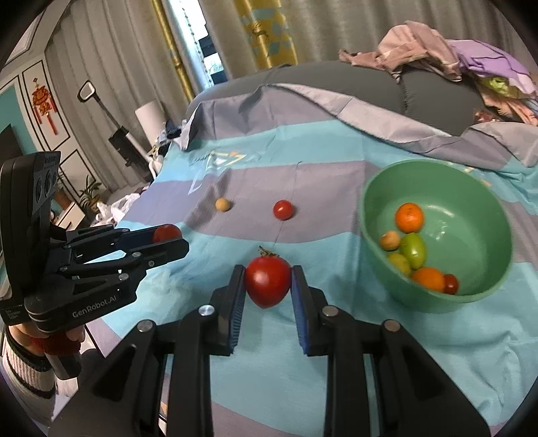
From where the picture was taken, the rounder red tomato seen at <282, 210> is about 314 mm away.
The real-world width of the rounder red tomato seen at <282, 210> is close to 31 mm.
